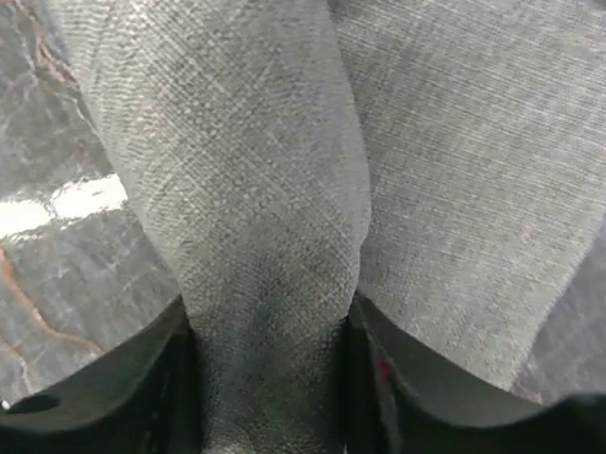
- From the tips of the fingers, how far is it to the roll at <239, 157> (metres)? No need to be exact. Reply in plain English.
- It's 0.05 metres.
